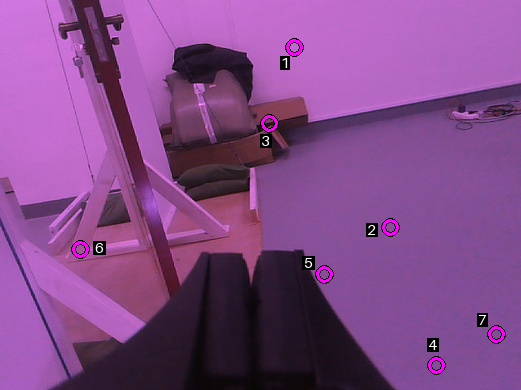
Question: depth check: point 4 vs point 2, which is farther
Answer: point 2

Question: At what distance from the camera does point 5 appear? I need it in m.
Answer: 1.65 metres

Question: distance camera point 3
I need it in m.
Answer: 3.16 metres

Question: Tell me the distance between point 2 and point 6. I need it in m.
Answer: 1.56 metres

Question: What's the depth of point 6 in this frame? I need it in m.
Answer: 2.11 metres

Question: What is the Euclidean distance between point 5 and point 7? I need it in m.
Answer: 0.62 metres

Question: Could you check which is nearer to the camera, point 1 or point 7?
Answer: point 7

